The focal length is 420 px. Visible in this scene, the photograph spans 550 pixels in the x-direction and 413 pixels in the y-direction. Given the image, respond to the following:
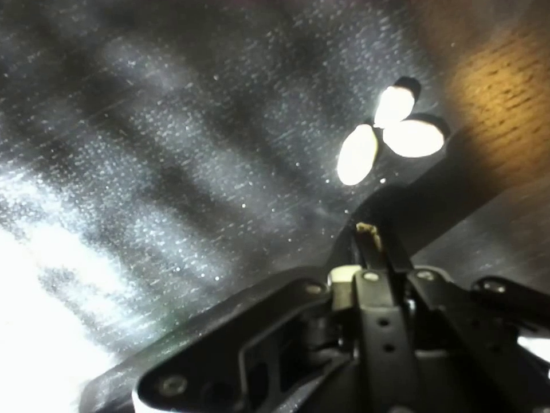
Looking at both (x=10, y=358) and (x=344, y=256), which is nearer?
(x=344, y=256)

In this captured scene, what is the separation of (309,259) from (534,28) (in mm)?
118

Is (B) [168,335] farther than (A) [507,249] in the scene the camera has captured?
Yes

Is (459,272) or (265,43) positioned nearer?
(265,43)

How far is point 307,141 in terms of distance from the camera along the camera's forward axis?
0.158 metres

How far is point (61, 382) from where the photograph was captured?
207 millimetres

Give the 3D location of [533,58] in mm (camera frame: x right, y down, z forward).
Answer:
(91, -52, 143)

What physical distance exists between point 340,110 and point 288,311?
8.0 cm

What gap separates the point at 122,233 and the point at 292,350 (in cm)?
9.1

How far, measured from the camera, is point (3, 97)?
0.523ft

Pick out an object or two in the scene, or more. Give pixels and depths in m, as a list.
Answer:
- black tablecloth (217, 126): 0.158 m

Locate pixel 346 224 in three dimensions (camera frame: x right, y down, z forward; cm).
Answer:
(2.9, 0.7, 17.0)

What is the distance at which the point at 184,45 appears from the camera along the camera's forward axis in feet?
0.489

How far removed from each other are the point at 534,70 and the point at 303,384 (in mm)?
132

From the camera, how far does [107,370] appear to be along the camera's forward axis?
203mm

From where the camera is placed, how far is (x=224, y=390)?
0.087 meters

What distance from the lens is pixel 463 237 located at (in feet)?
0.554

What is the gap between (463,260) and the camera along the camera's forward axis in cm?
17.3
